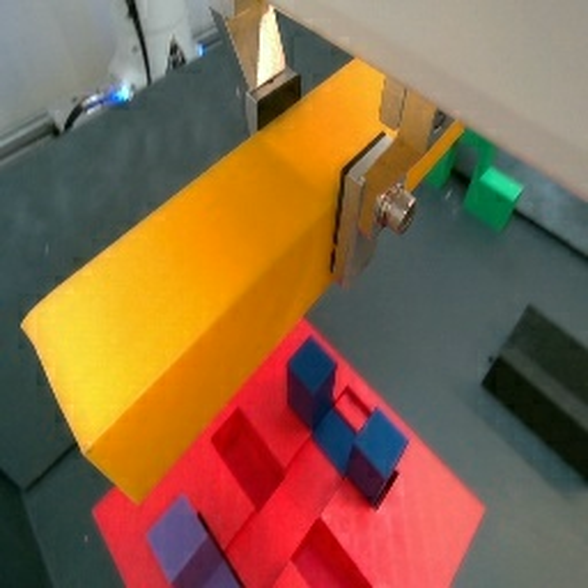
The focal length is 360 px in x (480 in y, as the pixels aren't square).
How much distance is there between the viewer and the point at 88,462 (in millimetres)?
369

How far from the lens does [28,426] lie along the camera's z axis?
0.351 metres

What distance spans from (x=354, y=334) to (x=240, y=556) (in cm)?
22.8

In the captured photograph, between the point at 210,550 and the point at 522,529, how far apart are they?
11.31 inches

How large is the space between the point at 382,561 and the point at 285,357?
15.7cm

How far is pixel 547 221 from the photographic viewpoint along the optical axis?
20.02 inches

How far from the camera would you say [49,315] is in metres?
0.092

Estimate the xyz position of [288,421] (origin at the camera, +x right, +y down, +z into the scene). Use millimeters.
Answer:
(1, 86, 330)

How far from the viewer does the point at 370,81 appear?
0.477 feet

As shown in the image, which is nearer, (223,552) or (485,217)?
(223,552)

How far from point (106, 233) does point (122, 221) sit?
1.9cm

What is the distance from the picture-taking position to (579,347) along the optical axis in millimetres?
383

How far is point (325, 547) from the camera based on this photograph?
0.313 metres

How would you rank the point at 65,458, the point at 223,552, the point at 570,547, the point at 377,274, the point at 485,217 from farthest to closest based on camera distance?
the point at 485,217
the point at 377,274
the point at 65,458
the point at 570,547
the point at 223,552

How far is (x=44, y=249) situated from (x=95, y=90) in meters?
0.493

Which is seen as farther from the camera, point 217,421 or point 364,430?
point 217,421

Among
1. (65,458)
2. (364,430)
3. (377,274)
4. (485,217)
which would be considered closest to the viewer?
(364,430)

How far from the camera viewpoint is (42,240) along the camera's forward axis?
0.357 meters

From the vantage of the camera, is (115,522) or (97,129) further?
(97,129)

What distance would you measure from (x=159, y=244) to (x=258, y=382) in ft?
0.839

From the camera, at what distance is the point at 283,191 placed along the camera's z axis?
0.115 metres

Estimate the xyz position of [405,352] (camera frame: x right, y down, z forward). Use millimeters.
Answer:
(140, 50, 425)

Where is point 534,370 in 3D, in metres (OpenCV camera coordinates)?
(0.280, 0.063, 0.404)
